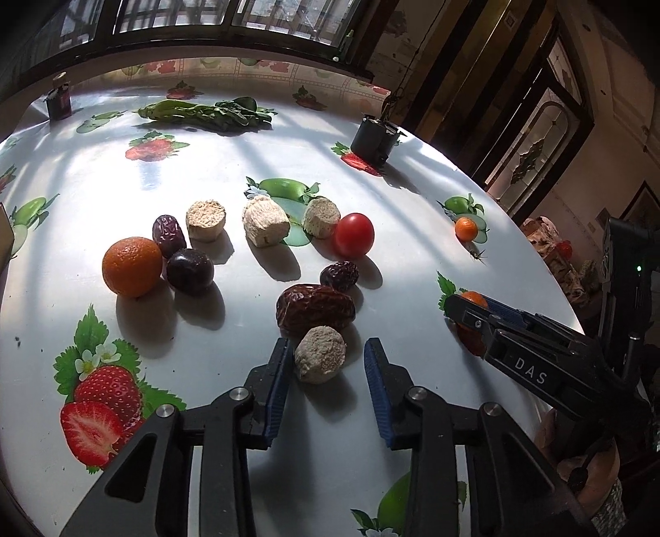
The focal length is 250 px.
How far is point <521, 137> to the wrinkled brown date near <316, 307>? Approximately 265.6 centimeters.
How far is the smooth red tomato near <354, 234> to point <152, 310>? Approximately 13.5 centimeters.
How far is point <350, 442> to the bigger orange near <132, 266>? Approximately 13.8 centimeters.
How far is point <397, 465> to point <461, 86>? Approximately 139.8 centimeters.
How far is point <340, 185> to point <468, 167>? Approximately 150.6 centimeters.
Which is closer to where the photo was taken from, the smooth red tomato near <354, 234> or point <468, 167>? The smooth red tomato near <354, 234>.
